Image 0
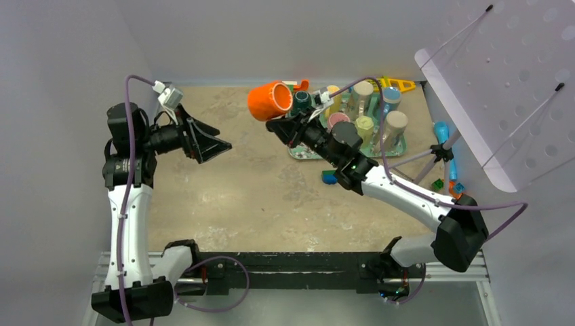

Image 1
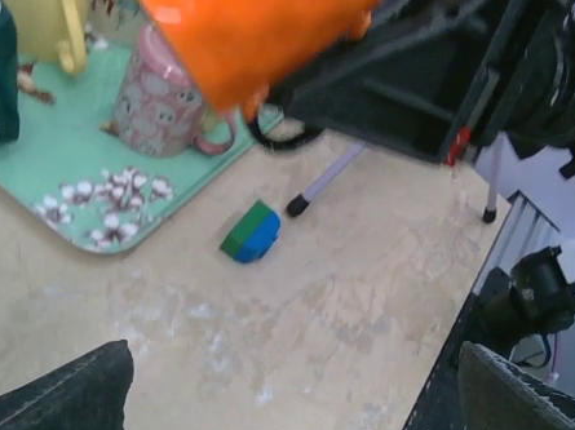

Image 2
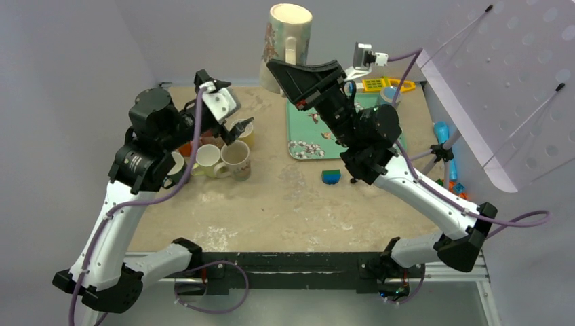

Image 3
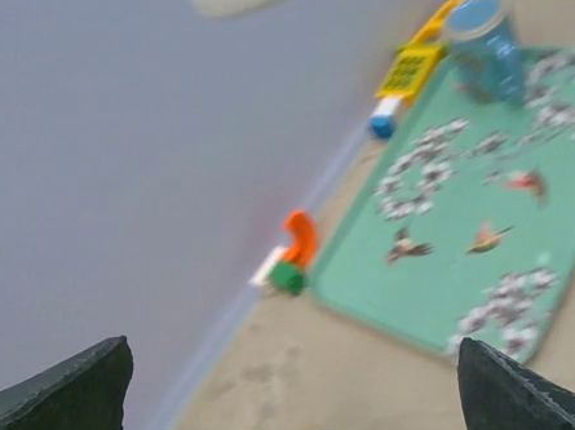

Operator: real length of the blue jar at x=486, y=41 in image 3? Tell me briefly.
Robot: Looks like 13.3 centimetres.
